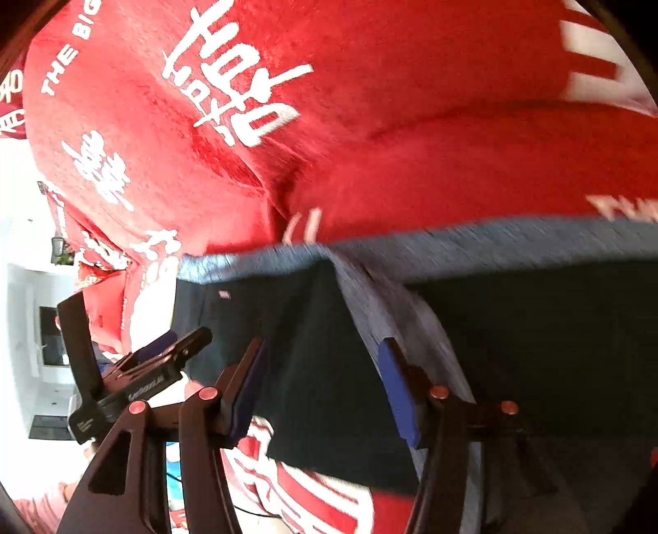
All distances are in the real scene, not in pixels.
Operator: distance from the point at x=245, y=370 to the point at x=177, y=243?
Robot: 0.514 metres.
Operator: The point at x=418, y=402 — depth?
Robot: 0.072 metres.
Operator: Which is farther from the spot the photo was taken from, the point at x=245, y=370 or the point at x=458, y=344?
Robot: The point at x=458, y=344.
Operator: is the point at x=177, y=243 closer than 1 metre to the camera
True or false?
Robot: True.
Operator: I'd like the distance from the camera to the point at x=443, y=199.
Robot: 0.166 metres.
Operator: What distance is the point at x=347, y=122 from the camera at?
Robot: 0.173 metres.
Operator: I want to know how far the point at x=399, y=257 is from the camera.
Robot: 0.168 metres.
